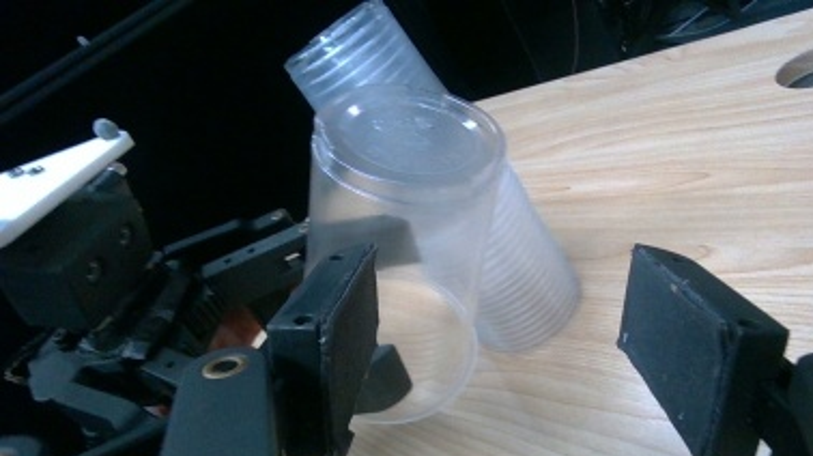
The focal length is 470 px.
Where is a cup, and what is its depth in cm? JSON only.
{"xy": [407, 145], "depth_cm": 12.4}
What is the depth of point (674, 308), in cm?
8.3
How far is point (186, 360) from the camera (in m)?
0.15
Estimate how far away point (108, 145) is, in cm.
16.3
